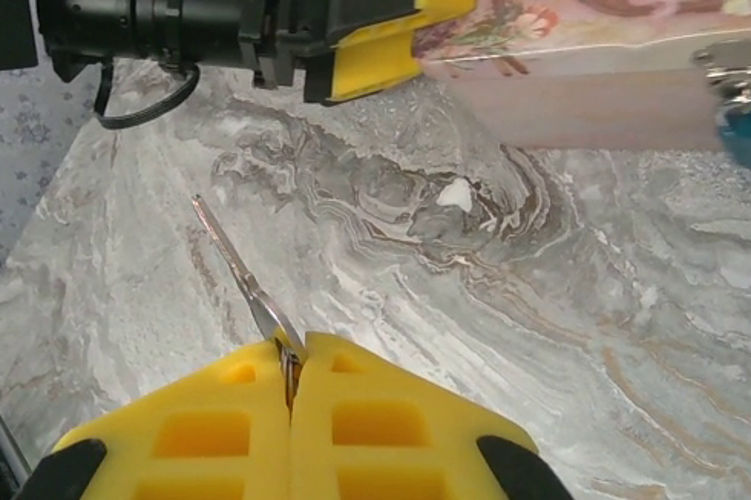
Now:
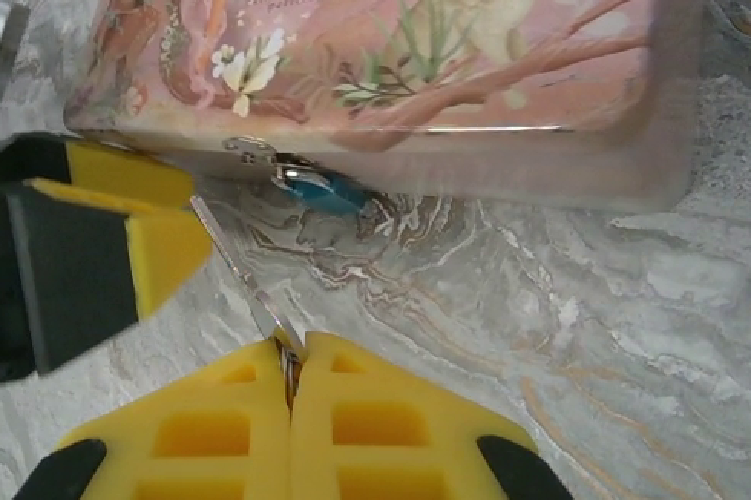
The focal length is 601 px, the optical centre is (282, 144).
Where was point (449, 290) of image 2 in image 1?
[543, 277]
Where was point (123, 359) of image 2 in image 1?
[232, 321]
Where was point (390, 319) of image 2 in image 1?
[488, 299]
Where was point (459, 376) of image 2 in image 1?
[547, 345]
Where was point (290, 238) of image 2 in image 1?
[401, 231]
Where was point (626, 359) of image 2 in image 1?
[697, 335]
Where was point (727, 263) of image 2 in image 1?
out of view
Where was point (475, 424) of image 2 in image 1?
on the gripper
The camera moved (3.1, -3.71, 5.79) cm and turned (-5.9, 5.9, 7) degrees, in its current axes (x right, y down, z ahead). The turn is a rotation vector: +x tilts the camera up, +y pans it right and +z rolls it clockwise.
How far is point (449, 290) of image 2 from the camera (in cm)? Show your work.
In image 1: (543, 277)
Lens distortion: small
With the camera's turn undone = (543, 277) rotated by (5.9, -5.9, -7) degrees = (479, 182)
Disparity in y = 182 - 290 = -108 px
Pixels from centre = 182 - 144 = 38 px
Depth = (focal length × move down - pixels from centre × move ahead) / disparity = (601 × (-3.71) - 38 × 5.79) / (-108) = (-2229.71 - 220.02) / (-108) = -2449.73 / (-108) = 22.7 cm
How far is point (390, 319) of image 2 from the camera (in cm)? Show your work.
In image 1: (488, 299)
Lens distortion: small
With the camera's turn undone = (488, 299) rotated by (5.9, -5.9, -7) degrees = (431, 210)
Disparity in y = 210 - 319 = -109 px
Pixels from centre = 210 - 144 = 66 px
Depth = (focal length × move down - pixels from centre × move ahead) / disparity = (601 × (-3.71) - 66 × 5.79) / (-109) = (-2229.71 - 382.14) / (-109) = -2611.85 / (-109) = 24.0 cm
